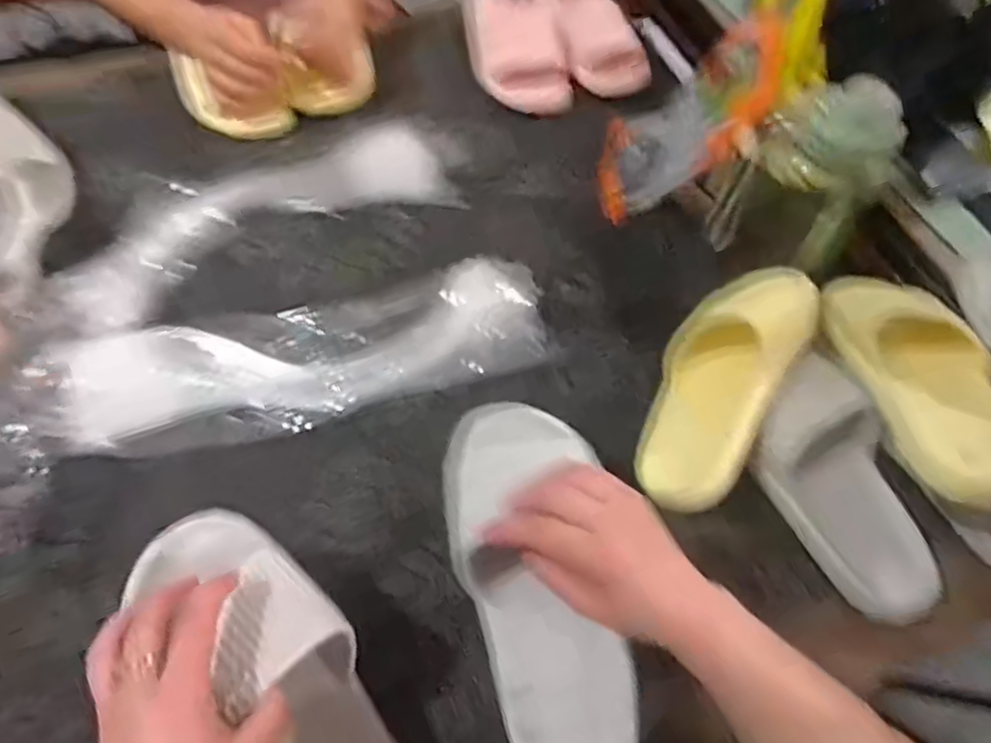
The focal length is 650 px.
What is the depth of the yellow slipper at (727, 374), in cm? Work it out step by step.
Opposite edges: (781, 266), (654, 503)
Real span parallel to the image plane ≈ 23.7 cm
Span in pixels = √((781 - 654)² + (503 - 266)²) = 269 px
Distance = focal length · real span / span in pixels = 650 · 23.7 / 269 = 57.3 cm
